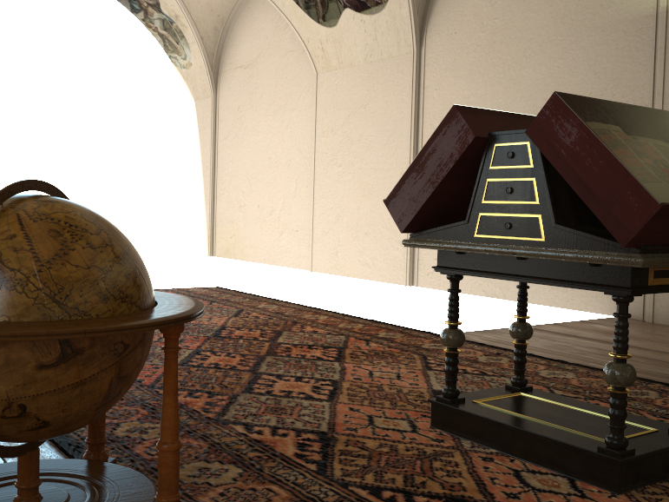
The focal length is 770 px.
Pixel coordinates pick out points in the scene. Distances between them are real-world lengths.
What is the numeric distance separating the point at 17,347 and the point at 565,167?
2576mm

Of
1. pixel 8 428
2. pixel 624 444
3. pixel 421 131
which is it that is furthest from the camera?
pixel 421 131

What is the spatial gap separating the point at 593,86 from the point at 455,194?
716 cm

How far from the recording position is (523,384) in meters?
5.10

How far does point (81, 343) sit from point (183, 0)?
56.7 feet

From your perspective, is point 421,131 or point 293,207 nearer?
point 421,131

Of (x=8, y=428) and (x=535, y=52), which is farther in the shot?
(x=535, y=52)

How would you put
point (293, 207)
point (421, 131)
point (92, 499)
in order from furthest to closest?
point (293, 207) > point (421, 131) > point (92, 499)

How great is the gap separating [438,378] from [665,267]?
2.68 meters

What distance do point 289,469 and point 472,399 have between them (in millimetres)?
1419

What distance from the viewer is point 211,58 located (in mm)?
19659

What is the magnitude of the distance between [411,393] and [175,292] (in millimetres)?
6684

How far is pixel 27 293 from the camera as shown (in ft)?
8.05

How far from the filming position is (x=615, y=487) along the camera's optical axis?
3.76 metres

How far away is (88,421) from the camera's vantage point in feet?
9.08

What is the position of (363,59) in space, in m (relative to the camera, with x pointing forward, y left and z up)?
(14.86, -0.55, 3.71)

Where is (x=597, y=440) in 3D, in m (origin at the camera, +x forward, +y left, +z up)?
(4.02, -1.36, -0.98)

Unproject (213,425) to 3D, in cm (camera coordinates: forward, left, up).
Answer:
(472, 74, -106)

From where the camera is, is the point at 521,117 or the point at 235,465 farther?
the point at 521,117

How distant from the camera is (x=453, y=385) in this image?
475cm

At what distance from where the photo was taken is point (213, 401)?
17.3ft

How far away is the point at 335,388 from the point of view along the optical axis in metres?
5.72

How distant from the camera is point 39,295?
247cm
